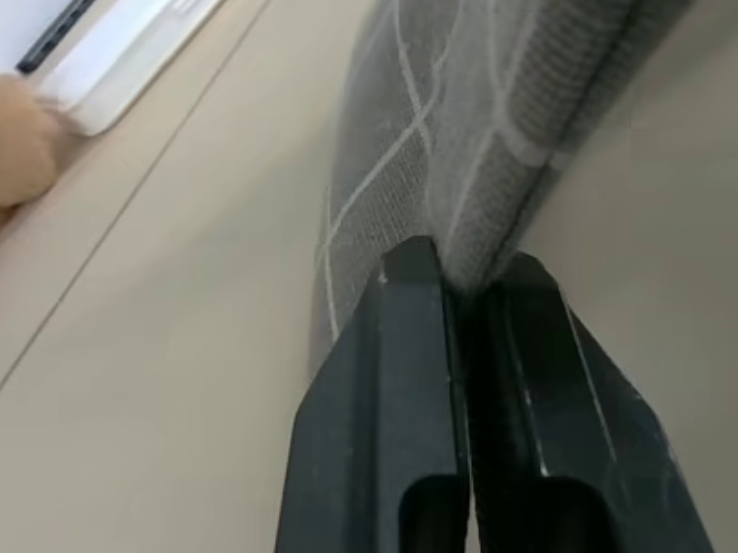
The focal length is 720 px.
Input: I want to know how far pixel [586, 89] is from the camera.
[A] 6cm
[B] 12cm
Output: A
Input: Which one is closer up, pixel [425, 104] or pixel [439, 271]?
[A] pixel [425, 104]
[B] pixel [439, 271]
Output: B
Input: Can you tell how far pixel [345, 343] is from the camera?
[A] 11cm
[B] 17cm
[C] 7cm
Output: C
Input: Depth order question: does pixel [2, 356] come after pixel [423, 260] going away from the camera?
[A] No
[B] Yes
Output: B
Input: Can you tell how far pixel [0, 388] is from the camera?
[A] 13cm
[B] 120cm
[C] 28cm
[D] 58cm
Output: C
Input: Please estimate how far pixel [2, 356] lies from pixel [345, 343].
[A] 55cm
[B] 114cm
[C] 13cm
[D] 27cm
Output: D
